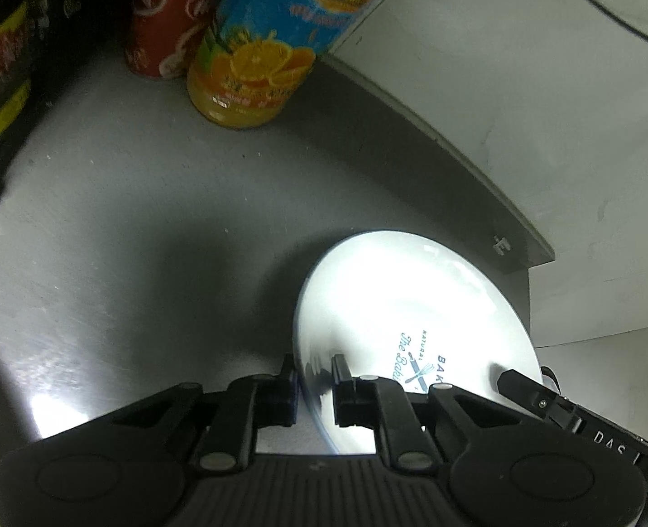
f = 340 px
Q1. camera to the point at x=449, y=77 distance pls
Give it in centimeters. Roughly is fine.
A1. It's roughly 24 cm from the lens.

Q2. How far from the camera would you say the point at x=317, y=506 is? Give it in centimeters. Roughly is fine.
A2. Approximately 5 cm.

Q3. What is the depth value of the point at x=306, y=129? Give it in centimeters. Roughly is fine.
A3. Around 27 cm.

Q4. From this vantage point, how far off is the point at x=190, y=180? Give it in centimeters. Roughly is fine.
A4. About 20 cm from the camera.

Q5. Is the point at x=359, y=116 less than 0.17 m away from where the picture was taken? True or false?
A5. false

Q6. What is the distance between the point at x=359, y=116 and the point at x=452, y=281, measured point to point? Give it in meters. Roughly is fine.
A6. That's roughly 0.17 m.

